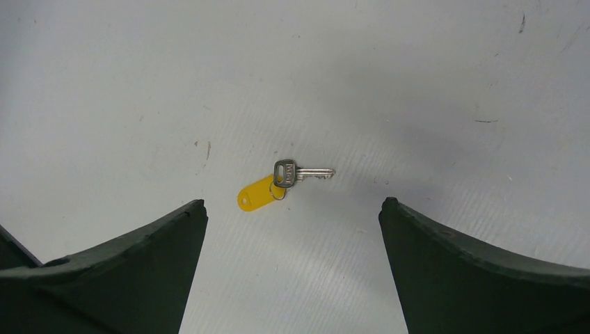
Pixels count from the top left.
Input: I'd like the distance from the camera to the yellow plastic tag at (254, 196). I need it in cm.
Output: about 27.0 cm
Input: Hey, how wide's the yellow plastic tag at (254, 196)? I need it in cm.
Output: about 2.2 cm
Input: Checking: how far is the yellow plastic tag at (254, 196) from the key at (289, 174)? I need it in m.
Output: about 0.039 m
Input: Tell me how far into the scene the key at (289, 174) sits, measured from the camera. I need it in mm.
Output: about 257 mm
